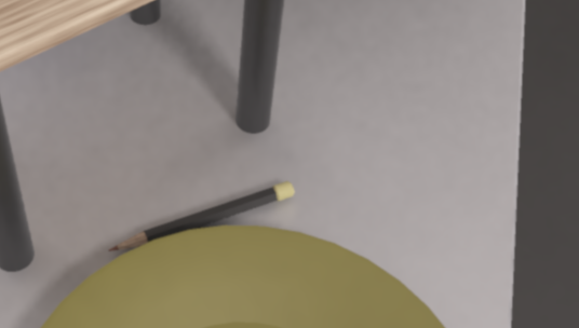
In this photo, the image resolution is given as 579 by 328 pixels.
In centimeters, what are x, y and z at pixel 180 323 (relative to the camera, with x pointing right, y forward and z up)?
(-5.1, 43.0, -7.5)

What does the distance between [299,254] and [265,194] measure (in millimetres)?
45

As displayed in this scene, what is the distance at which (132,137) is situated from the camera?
504mm

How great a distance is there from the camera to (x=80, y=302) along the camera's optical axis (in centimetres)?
41.7

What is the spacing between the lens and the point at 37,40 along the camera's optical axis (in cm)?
34.3

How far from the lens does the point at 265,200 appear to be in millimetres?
478

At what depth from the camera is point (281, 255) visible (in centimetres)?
44.7

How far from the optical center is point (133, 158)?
19.50 inches

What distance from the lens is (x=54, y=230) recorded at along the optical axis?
0.462 metres

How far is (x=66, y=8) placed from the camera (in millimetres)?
355

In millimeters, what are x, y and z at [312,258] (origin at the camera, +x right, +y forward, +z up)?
(11, 446, -46)

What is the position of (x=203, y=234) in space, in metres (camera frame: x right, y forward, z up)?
(-0.042, 0.445, -0.034)

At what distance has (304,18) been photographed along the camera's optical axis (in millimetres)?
576
